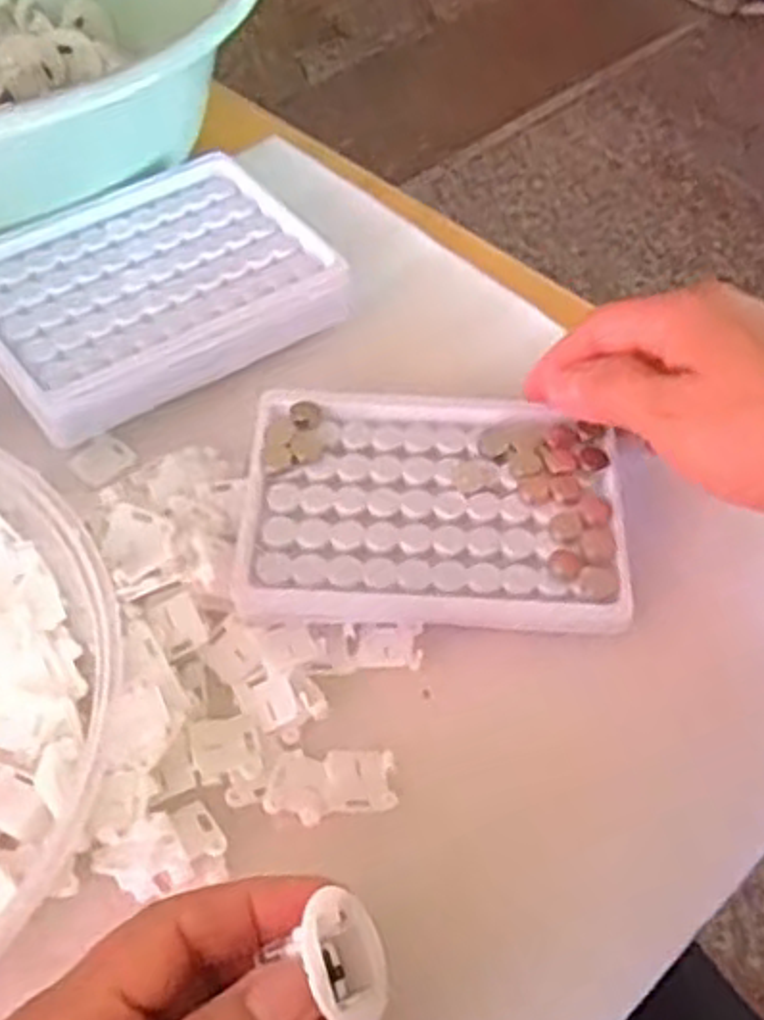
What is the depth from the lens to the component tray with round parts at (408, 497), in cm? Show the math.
Edges: (244, 509), (625, 527)
True span parallel to the image plane ≈ 13.3 cm
Apparent span = √((625 - 244)² + (527 - 509)²) = 381 px
Focal length ≈ 1080 px
Depth = focal length × true span / apparent span = 1080 × 13.3 / 381 = 37.7 cm
